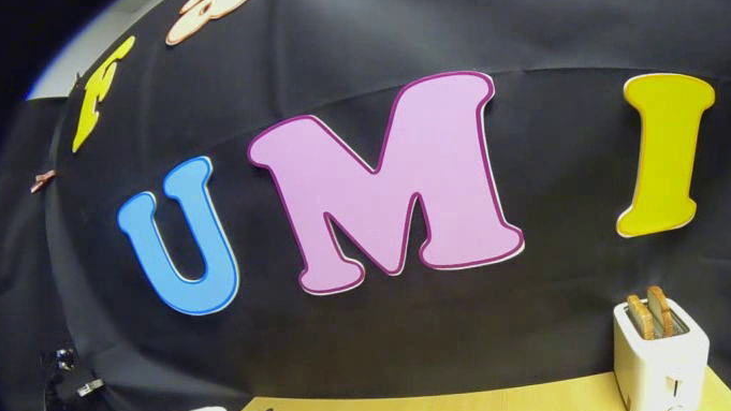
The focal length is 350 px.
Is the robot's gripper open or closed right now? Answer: I can't tell; the gripper isn't clearly visible.
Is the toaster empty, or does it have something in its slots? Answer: It has bread in it.
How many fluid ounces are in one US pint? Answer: 16 fluid ounces
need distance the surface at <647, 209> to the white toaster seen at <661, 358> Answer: ~255 millimeters
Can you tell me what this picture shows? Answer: Large colorful letters are mounted on a black fabric backdrop, above a light wooden surface with a white toaster on it.
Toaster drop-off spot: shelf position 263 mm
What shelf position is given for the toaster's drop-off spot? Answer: 263 mm
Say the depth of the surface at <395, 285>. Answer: ~519 millimeters
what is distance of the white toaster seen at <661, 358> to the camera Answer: ~280 millimeters
